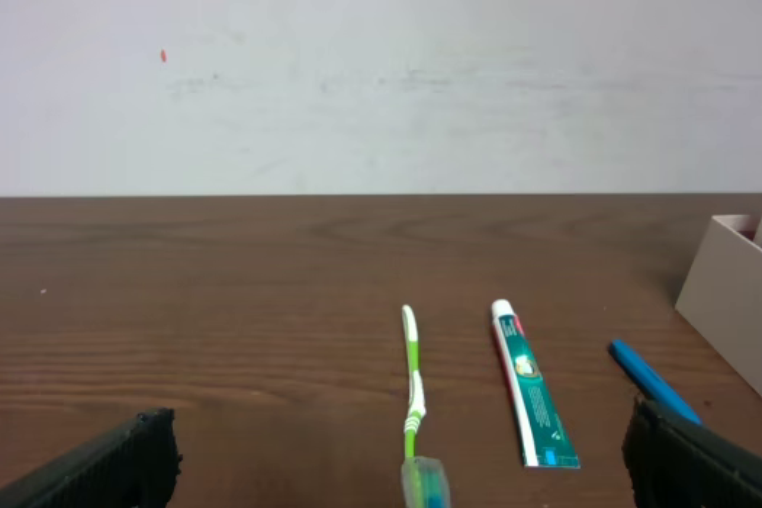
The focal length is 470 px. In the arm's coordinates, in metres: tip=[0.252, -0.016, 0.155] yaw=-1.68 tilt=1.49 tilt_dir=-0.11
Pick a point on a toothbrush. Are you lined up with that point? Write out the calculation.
Toothbrush: at (425, 488)
Where the gripper would land, going straight down: below the image
Error right in the image ≈ 0.026 m
Error up in the image ≈ 0.090 m
Image right, in the arm's axes = (cos(yaw), sin(yaw)) = (cos(-1.68), sin(-1.68)) = (-0.109, -0.994)
Image up, in the arm's axes = (-sin(yaw), cos(yaw)) = (0.994, -0.109)
Move = error right × image right + error up × image up = 0.026 × (-0.109, -0.994) + 0.090 × (0.994, -0.109) = (0.087, -0.036) m
Target = tip + move = (0.252, -0.016) + (0.087, -0.036) = (0.339, -0.052) m
Length of the move = √(0.087² + (-0.036)²) = 0.094 m
Lined up (within 0.02 m)? 0.094 ≥ 0.02, so no
